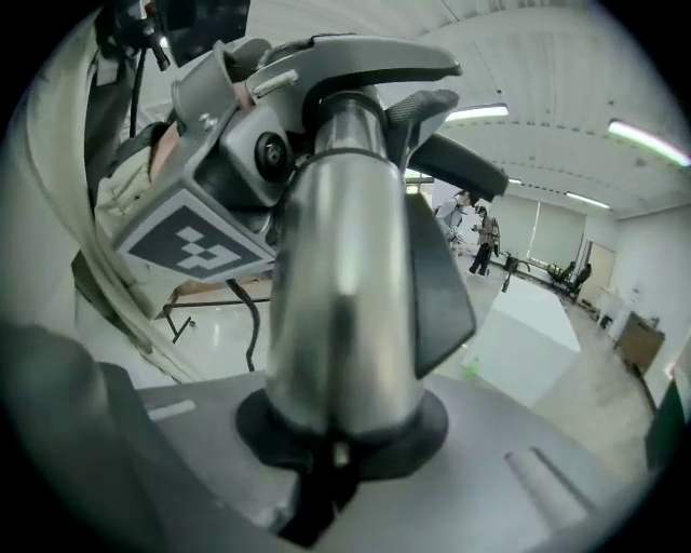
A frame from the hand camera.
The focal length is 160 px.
distance camera to the surface at (240, 365): 96.5 cm
nearer item, the surface at (495, 328) vs the surface at (454, 361): The surface at (495, 328)
camera range to the surface at (243, 368): 94.5 cm
range to the surface at (495, 333): 87.9 cm
d(the surface at (481, 319), the surface at (454, 361)): 102.8 cm
